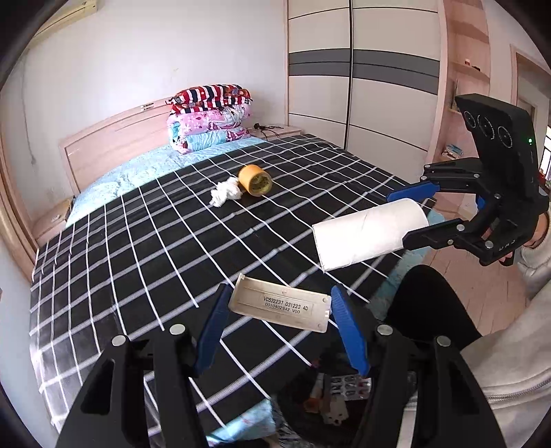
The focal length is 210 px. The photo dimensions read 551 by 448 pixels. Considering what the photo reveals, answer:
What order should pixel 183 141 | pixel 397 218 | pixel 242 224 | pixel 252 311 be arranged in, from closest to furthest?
pixel 252 311 < pixel 397 218 < pixel 242 224 < pixel 183 141

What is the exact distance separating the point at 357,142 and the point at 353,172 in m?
1.604

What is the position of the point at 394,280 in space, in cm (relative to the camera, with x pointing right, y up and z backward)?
(14.3, -5.6, -23.4)

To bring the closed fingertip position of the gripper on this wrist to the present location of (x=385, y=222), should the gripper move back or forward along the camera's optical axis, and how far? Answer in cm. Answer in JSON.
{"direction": "forward", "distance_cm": 2.1}

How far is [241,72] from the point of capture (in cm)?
162.7

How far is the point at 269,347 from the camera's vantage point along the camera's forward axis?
0.178m

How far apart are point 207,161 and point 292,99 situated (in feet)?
6.963

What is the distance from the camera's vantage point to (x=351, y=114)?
1.666 metres

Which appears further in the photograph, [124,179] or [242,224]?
[124,179]

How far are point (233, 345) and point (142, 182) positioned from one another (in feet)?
4.197

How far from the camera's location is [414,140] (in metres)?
1.334

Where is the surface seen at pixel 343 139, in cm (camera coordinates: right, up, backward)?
(62.1, 93.9, -186.7)

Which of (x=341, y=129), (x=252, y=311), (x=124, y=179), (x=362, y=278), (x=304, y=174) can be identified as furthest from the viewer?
(x=341, y=129)

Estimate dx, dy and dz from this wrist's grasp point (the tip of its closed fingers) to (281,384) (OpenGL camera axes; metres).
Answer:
(0.001, -0.094, -0.019)

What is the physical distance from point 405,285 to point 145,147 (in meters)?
2.051

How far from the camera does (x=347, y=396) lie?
0.319m

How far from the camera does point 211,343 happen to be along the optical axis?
0.076m

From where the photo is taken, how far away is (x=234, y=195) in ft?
1.143

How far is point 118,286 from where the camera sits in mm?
215

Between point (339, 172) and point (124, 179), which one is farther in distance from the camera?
point (124, 179)

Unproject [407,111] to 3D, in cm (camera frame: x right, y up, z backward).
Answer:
(101.4, 98.9, -124.3)

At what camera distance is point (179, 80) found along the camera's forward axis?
133.7 cm

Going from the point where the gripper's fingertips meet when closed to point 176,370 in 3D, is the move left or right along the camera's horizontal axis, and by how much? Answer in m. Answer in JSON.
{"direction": "left", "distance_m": 0.033}

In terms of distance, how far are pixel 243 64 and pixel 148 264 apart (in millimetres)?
2211

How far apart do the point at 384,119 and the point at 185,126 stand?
5.242 feet

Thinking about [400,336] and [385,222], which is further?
[385,222]

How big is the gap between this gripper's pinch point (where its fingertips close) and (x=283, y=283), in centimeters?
10.8
